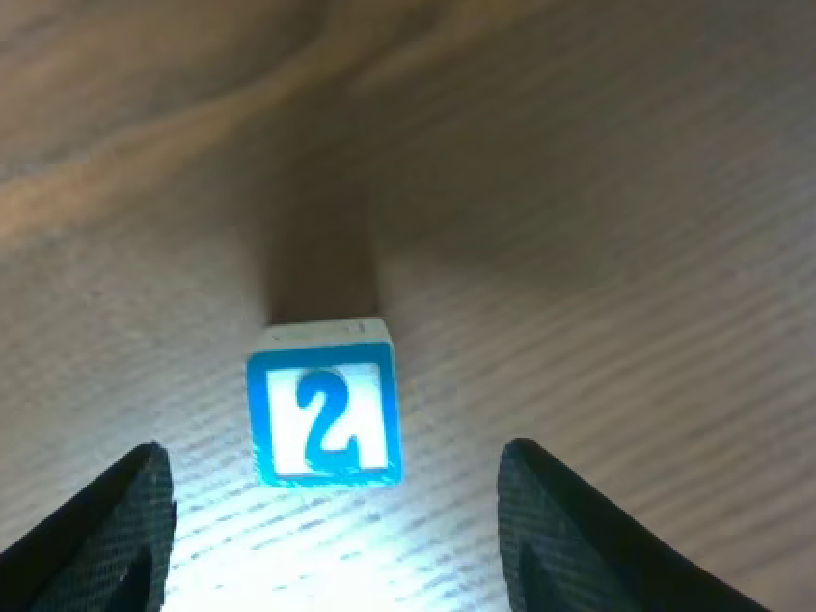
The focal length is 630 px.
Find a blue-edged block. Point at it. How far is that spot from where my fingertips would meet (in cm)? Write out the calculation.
Where the fingertips would meet: pixel (326, 492), depth ≈ 9.5 cm
Blue-edged block: pixel (323, 387), depth ≈ 12.4 cm
Forward = object depth - fingertip depth = 12.4 - 9.5 = 2.9 cm
Right of the fingertips ≈ -0.1 cm
Down from the fingertips ≈ -1.0 cm
Total distance = √(forward² + right² + down²) = √(2.9² + (-0.1)² + (-1.0)²) = 3.1 cm
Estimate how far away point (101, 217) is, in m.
0.15
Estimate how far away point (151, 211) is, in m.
0.15
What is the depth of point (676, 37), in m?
0.15
